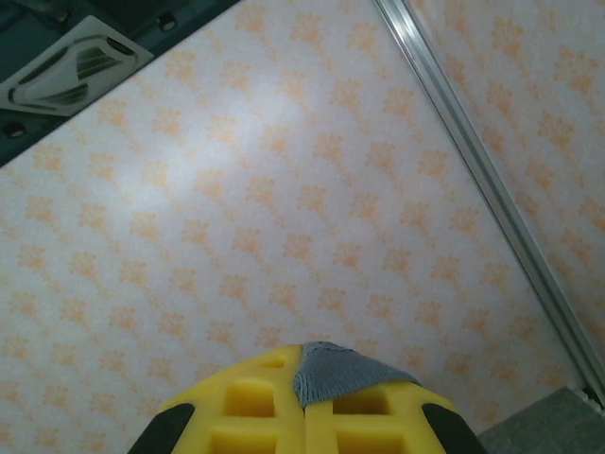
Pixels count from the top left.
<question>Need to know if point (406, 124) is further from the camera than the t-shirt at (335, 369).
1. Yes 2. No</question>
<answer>1.</answer>
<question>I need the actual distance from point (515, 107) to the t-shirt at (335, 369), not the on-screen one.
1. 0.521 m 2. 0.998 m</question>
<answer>1.</answer>
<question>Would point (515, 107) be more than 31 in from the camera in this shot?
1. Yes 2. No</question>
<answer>2.</answer>
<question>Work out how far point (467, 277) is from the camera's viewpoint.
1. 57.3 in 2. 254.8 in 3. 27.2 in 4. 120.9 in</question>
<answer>3.</answer>
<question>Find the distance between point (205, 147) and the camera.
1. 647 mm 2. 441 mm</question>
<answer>1.</answer>
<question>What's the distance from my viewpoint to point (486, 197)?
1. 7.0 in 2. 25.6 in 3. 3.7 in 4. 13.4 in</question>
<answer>2.</answer>
